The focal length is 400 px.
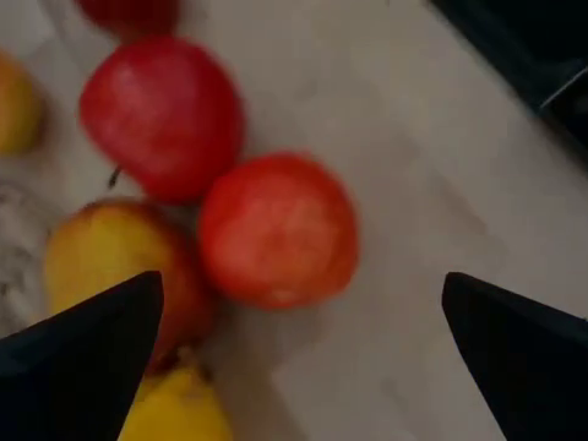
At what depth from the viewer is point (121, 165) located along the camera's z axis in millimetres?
179

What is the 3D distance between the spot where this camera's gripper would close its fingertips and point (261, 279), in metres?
0.05

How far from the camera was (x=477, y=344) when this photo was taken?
0.10 m

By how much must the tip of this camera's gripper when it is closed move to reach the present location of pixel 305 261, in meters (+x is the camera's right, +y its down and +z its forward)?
(0.000, -0.005, 0.042)

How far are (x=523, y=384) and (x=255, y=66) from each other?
21.7cm

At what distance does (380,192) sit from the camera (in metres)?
0.22

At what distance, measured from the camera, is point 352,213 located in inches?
6.48

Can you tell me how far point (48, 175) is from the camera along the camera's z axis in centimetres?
24.7

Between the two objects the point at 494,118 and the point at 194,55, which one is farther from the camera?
the point at 494,118

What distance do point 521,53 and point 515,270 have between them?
11.8 cm

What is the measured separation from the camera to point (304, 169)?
159mm

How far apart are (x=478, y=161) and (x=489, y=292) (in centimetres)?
14.1

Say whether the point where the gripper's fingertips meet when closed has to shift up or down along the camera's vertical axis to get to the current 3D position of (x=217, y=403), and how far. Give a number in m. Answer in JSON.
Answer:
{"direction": "down", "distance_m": 0.059}

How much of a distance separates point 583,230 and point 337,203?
0.14 m

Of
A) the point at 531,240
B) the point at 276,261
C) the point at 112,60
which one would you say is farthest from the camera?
the point at 531,240

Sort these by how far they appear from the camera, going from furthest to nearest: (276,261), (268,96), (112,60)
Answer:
(268,96), (112,60), (276,261)

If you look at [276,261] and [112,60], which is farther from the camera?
[112,60]

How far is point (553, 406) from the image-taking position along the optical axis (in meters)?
0.07

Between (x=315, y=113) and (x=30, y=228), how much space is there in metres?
0.19

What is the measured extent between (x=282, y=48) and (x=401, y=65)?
72mm

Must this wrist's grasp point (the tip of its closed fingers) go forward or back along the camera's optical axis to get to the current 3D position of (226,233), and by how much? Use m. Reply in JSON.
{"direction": "forward", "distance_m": 0.046}

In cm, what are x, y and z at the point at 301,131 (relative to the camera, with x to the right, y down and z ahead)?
(0.4, -5.2, 23.2)

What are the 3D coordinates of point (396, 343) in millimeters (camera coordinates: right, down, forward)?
(53, 64, 208)

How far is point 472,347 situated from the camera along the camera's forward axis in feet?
0.32

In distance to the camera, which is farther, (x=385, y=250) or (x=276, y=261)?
(x=385, y=250)

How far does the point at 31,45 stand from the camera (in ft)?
0.87

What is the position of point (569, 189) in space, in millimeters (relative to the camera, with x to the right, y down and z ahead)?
(140, -16, 208)
